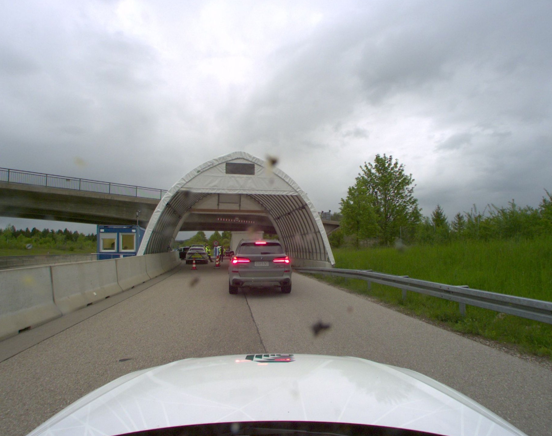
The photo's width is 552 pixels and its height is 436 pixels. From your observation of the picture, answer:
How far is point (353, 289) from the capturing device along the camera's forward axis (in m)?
10.3

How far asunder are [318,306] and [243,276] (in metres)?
2.46

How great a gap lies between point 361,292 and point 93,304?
799cm

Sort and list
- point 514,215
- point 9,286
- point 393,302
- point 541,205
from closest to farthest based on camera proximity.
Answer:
point 9,286 → point 393,302 → point 514,215 → point 541,205

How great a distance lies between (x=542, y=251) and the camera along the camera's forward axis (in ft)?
25.8

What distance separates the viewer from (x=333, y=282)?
1207cm

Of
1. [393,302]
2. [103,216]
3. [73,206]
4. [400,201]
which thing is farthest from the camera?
[400,201]

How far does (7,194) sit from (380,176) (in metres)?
35.0

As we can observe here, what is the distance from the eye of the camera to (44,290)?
19.7 feet

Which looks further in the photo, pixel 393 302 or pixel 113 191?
pixel 113 191

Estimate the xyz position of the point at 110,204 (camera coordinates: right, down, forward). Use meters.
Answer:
(-17.15, -1.34, 30.12)

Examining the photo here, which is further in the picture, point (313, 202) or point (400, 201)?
point (400, 201)

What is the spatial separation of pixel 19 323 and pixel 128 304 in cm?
248

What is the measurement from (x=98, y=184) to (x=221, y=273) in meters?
19.4

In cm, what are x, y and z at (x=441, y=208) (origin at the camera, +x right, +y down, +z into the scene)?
(3170, -164, 5824)

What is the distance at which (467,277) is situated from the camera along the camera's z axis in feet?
26.2

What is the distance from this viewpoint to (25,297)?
549 cm

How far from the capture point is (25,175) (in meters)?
24.6

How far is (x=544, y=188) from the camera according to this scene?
16.1 m

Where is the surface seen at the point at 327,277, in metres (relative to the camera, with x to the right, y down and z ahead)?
(2.34, 2.72, 13.37)

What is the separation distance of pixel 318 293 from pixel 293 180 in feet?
29.4

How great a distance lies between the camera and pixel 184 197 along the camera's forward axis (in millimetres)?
20346

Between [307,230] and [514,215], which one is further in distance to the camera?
[307,230]
